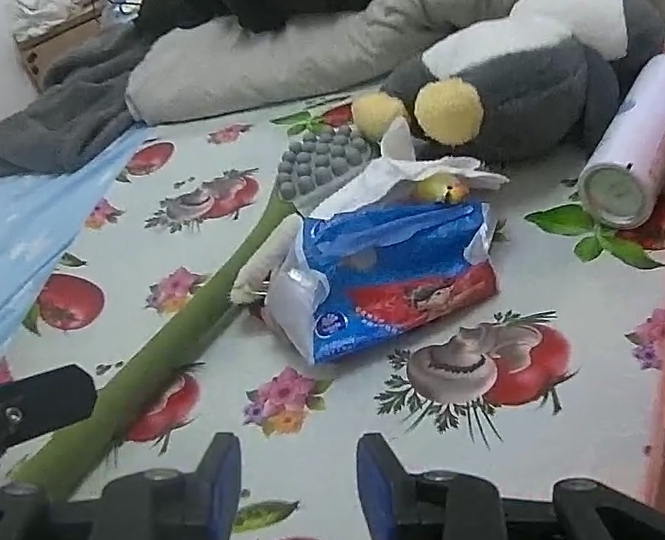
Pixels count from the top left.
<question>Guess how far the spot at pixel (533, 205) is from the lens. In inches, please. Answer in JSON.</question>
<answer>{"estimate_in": 18.9}</answer>
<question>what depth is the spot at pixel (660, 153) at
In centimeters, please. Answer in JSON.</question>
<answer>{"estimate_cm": 41.4}</answer>
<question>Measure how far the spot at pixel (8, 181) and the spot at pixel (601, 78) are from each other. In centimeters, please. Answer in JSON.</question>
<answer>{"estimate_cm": 85.1}</answer>
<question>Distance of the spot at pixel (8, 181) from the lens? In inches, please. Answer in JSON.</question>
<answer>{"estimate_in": 35.7}</answer>
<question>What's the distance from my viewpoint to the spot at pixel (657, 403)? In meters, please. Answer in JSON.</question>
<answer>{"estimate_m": 0.315}</answer>
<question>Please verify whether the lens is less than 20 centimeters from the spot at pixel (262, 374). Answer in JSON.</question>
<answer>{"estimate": false}</answer>
